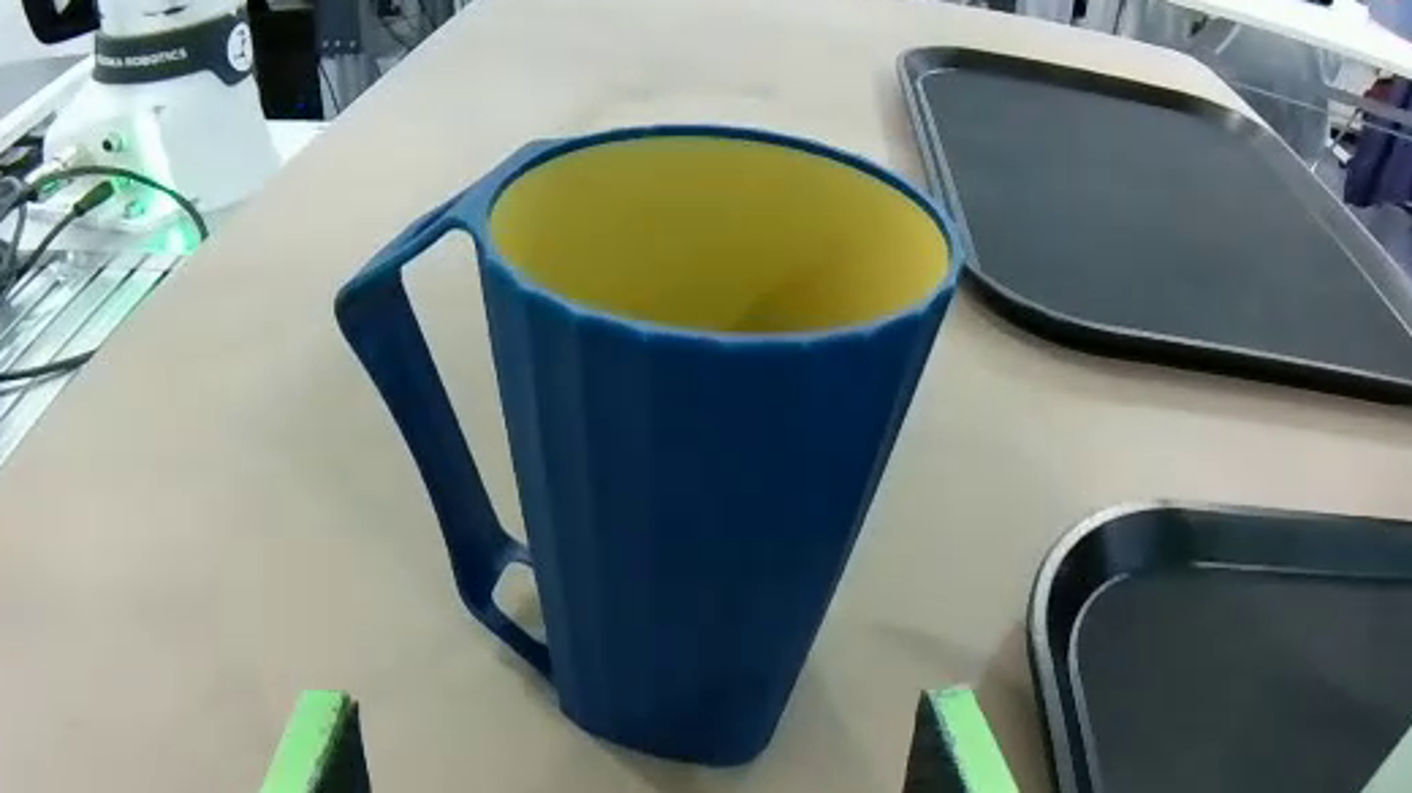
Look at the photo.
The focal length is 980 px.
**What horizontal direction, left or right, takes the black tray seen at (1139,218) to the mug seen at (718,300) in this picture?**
Left

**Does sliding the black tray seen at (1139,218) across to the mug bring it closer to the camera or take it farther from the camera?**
Closer

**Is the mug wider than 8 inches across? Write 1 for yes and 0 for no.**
0

